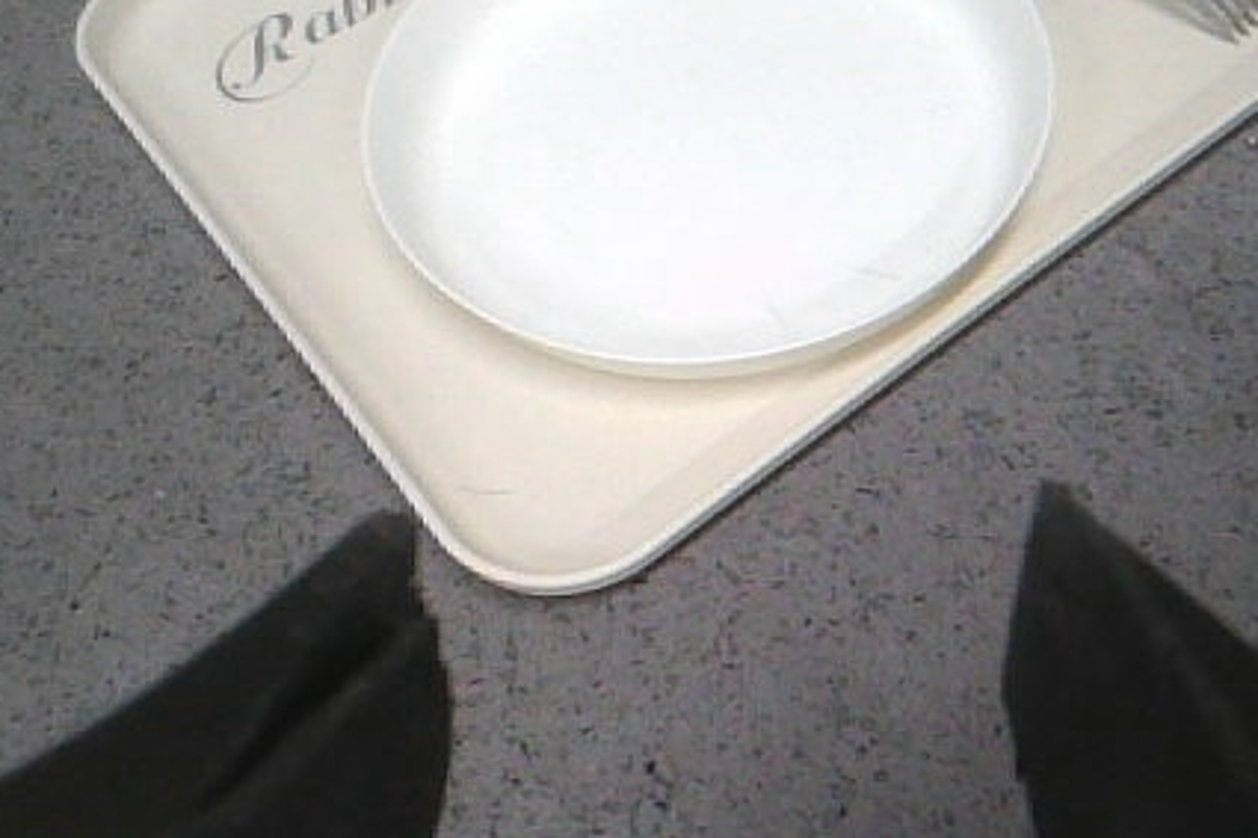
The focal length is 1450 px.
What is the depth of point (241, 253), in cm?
37.8
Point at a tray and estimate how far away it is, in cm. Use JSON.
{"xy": [555, 472], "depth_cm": 33.8}
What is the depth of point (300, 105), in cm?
42.0
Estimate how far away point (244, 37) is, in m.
0.44
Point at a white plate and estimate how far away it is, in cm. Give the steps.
Location: (714, 114)
Opposite edges: (368, 119), (1049, 119)
Apparent size = 1049 - 368 = 681 px
Physical size: about 18.0 cm
Depth = focal length * physical size / apparent size = 1450 * 18.0 / 681 = 38.3 cm
